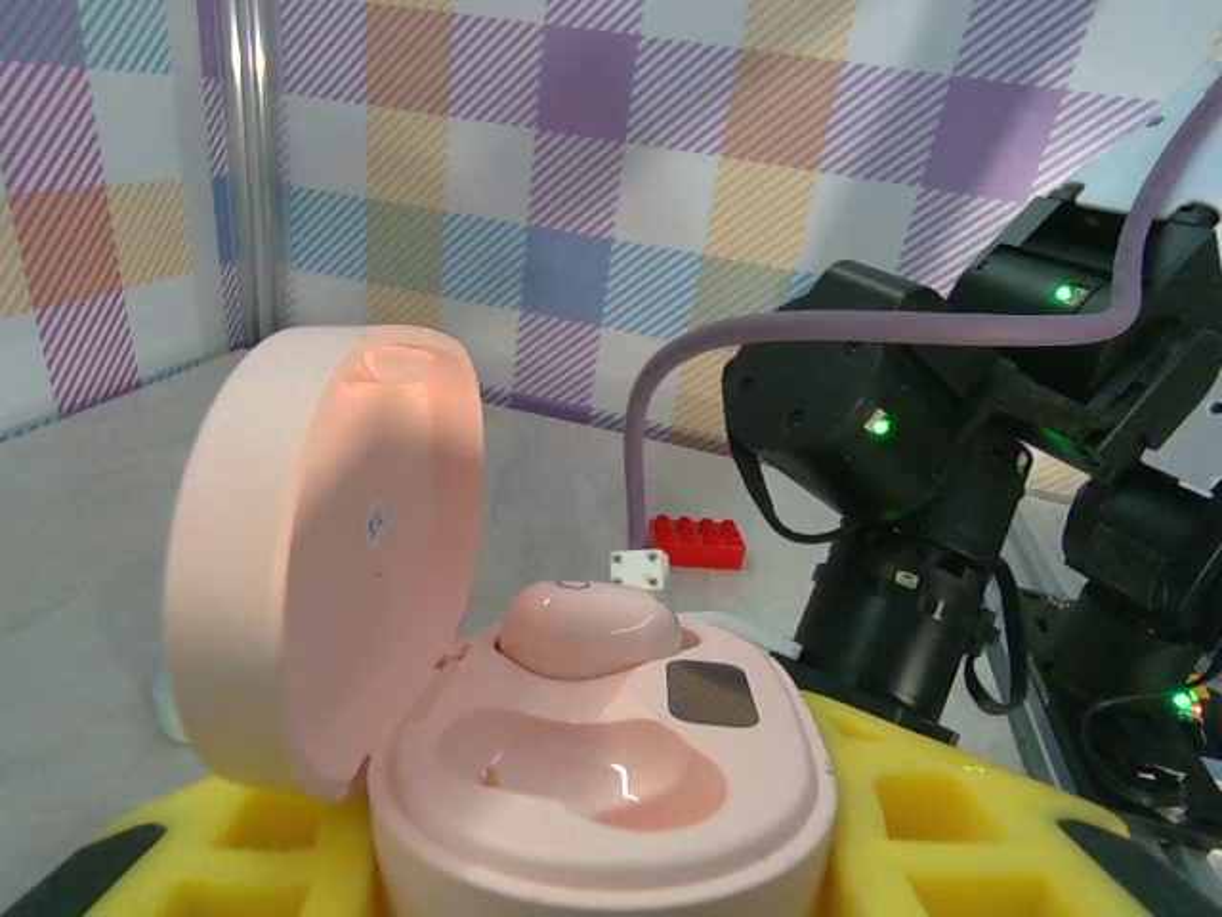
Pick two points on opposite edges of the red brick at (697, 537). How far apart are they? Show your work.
Physical span: about 3.4 cm
Endpoints: (696, 568), (698, 521)
Apparent span = sqrt((698 - 696)^2 + (568 - 521)^2) = 47 px
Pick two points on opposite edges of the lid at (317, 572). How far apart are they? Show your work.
Physical span: about 3.5 cm
Endpoints: (281, 785), (360, 328)
Apparent span = sqrt((360 - 281)^2 + (785 - 328)^2) = 464 px
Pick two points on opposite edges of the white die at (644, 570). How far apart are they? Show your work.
Physical span: about 2.2 cm
Endpoints: (610, 570), (669, 570)
Apparent span = 669 - 610 = 59 px
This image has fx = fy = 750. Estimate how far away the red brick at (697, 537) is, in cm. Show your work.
Depth = focal length * physical span / apparent span = 750 * 3.4 / 47 = 54.3 cm
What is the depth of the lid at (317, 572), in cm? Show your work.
Depth = focal length * physical span / apparent span = 750 * 3.5 / 464 = 5.7 cm
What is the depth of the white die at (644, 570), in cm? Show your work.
Depth = focal length * physical span / apparent span = 750 * 2.2 / 59 = 28.0 cm
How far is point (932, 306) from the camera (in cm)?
21.7
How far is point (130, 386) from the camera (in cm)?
69.0
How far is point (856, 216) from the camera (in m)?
0.668
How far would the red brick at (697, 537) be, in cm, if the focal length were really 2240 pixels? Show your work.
Depth = focal length * physical span / apparent span = 2240 * 3.4 / 47 = 162.0 cm
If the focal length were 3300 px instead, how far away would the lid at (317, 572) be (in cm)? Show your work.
Depth = focal length * physical span / apparent span = 3300 * 3.5 / 464 = 24.9 cm
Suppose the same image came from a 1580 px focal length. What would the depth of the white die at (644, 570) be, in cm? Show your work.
Depth = focal length * physical span / apparent span = 1580 * 2.2 / 59 = 58.9 cm
